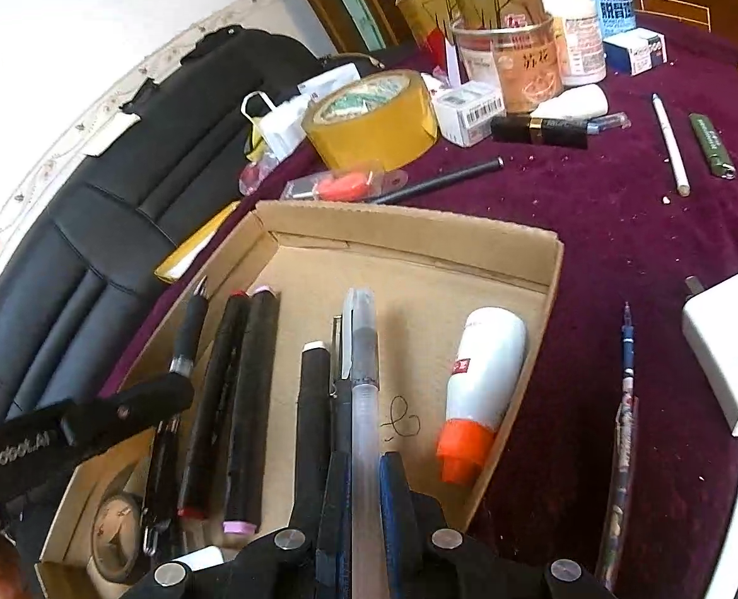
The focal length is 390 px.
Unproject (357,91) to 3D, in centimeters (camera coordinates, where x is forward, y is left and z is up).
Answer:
(32.1, 0.9, 19.4)

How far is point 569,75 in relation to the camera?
0.897 feet

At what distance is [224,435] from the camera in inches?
7.47

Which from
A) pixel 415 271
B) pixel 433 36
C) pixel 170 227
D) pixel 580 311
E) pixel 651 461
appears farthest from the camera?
pixel 170 227

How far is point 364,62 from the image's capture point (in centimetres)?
114.4

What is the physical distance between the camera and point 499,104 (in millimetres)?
263

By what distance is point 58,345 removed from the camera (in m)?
0.776

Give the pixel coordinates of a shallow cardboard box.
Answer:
[548, 268]

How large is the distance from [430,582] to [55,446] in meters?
0.099

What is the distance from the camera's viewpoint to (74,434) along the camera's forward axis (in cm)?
7.9

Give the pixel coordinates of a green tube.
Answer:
[712, 145]

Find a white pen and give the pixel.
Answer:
[671,142]

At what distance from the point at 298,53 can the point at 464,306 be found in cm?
143.2

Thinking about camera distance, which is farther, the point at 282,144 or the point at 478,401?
the point at 282,144

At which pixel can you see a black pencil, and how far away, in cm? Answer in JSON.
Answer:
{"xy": [441, 180], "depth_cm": 25.4}

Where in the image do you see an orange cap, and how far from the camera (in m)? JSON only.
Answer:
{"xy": [465, 449], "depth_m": 0.127}

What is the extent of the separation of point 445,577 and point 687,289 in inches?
7.14

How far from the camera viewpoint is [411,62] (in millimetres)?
436

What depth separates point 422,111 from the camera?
0.902 ft

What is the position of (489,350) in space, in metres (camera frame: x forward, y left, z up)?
(0.141, -0.046, -0.018)

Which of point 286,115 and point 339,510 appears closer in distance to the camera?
point 339,510

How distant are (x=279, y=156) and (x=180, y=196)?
34.2 centimetres

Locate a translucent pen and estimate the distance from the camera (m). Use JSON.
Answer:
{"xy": [361, 381], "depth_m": 0.143}
